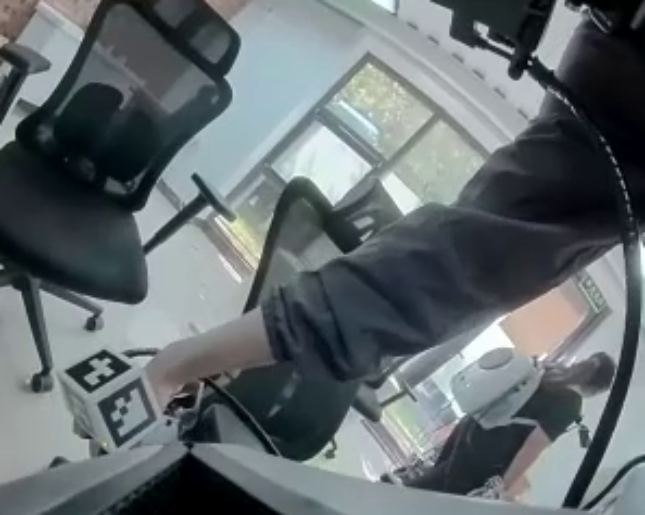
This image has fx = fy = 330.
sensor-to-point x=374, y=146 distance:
3.46 m.
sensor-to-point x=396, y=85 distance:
3.46 m.
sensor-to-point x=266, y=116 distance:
3.22 m.
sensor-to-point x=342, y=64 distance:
3.21 m.
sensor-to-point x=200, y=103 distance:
1.00 m.
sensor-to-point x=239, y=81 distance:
3.24 m.
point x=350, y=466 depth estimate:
2.21 m.
